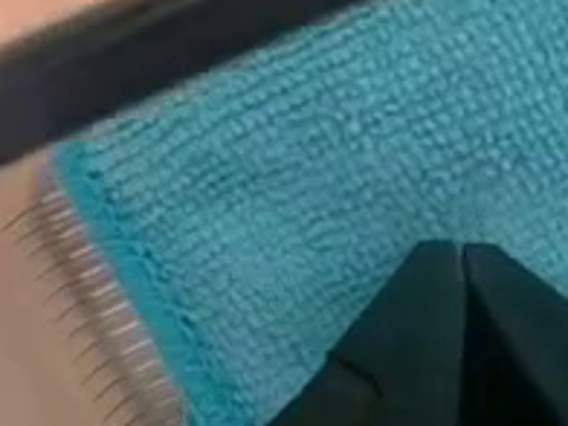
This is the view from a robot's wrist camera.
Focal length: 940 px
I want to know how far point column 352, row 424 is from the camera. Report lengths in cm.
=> 6.5 cm
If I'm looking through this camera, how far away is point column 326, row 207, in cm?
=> 13.5 cm
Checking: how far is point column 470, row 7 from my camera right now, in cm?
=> 13.3 cm
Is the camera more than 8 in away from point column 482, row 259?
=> no
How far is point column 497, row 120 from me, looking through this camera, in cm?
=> 13.5 cm
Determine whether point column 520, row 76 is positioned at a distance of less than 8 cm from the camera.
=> no
